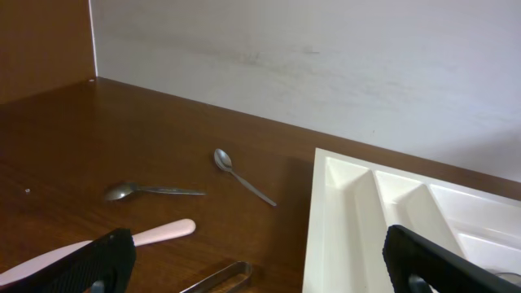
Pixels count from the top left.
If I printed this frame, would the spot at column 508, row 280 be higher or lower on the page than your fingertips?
lower
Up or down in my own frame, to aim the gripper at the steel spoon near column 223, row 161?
down
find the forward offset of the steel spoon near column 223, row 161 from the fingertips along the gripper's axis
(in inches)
12
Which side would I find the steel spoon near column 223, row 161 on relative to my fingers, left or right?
left
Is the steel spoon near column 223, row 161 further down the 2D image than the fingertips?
no
